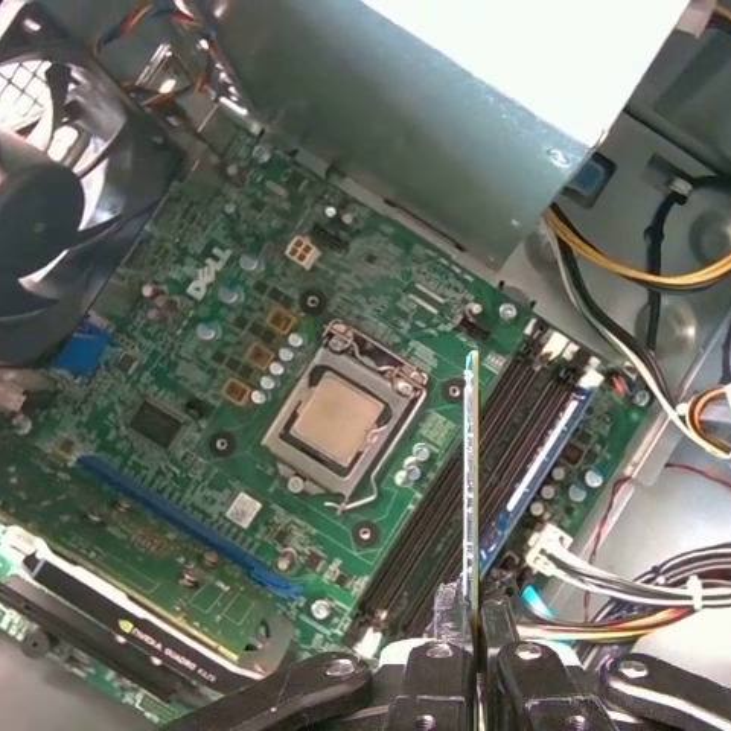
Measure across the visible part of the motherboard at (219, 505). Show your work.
True size ≈ 23.4 cm
Edge pixels: (75, 644), (465, 270)
Apparent size = √((465 − 75)² + (644 − 270)²) = 540 px
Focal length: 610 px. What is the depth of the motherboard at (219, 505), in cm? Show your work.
Distance from the camera = focal length × true size / apparent size = 610 × 23.4 / 540 = 26.4 cm
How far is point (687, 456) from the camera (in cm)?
29.0
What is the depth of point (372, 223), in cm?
27.5
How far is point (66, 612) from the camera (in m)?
0.256
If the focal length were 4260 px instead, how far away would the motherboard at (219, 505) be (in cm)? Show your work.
Distance from the camera = focal length × true size / apparent size = 4260 × 23.4 / 540 = 184.6 cm
